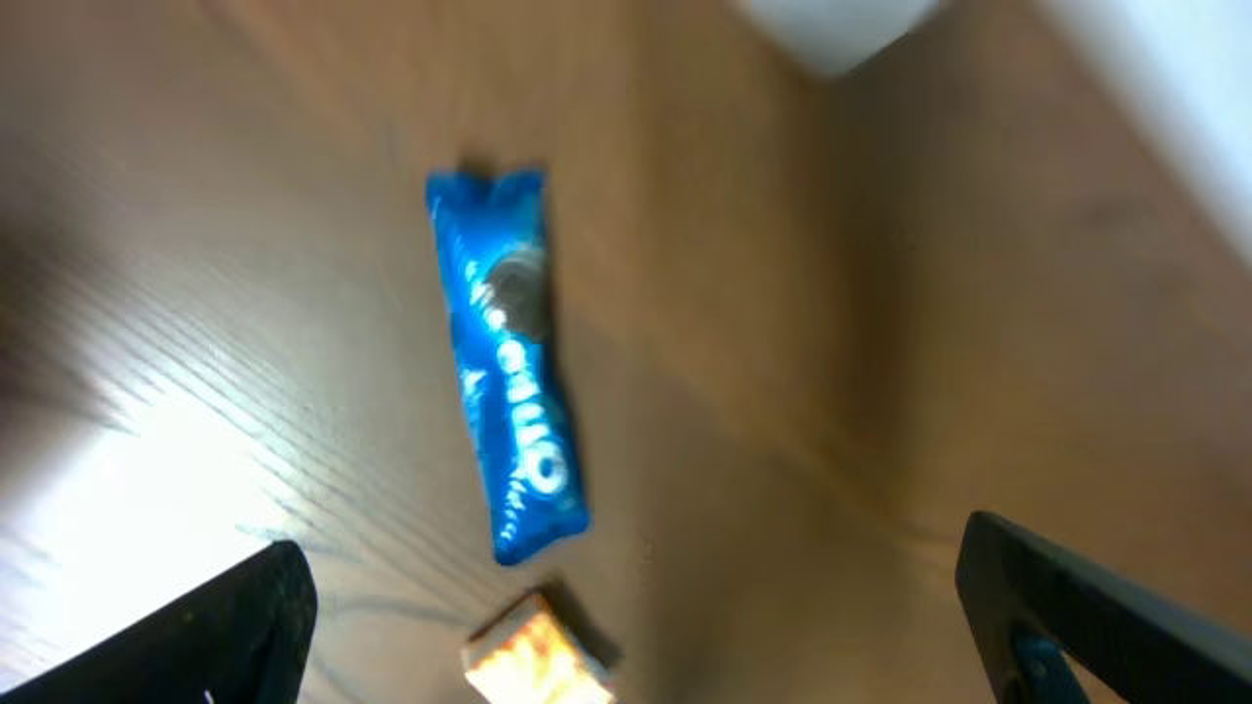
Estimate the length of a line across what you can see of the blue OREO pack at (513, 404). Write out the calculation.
Real size ≈ 20.0 cm
Edges: (483, 178), (533, 552)
Size in pixels = √((533 − 483)² + (552 − 178)²) = 377 px
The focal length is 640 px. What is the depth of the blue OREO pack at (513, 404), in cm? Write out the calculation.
Depth = focal length × real size / size in pixels = 640 × 20.0 / 377 = 34.0 cm
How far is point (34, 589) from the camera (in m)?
0.307
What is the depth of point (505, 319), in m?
0.311
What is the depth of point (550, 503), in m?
0.335
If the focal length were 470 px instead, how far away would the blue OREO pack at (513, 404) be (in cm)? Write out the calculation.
Depth = focal length × real size / size in pixels = 470 × 20.0 / 377 = 24.9 cm
